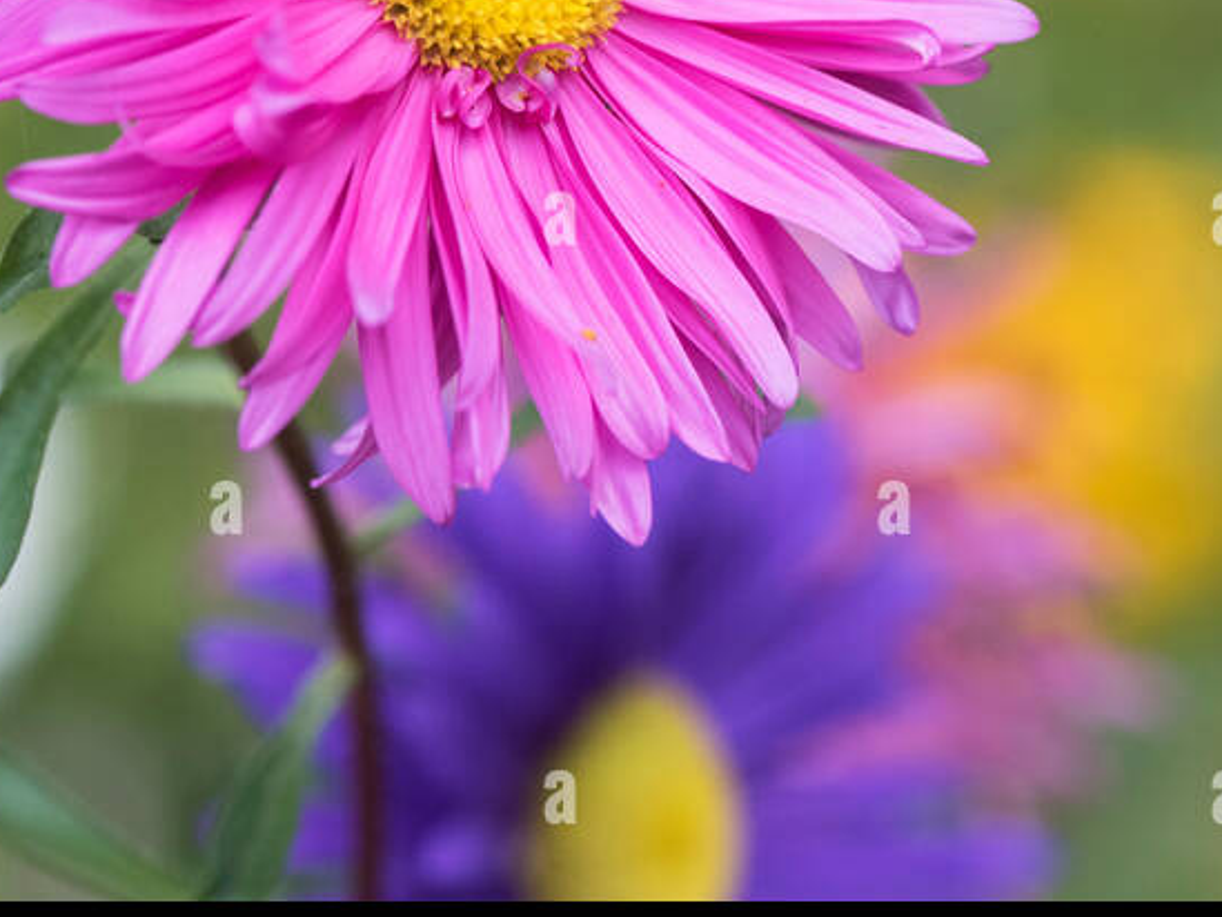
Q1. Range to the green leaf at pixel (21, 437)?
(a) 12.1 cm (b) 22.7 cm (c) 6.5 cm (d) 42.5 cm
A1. b

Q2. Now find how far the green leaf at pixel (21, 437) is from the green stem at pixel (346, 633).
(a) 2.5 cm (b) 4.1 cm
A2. a

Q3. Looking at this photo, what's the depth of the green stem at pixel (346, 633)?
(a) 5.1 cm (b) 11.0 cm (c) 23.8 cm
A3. c

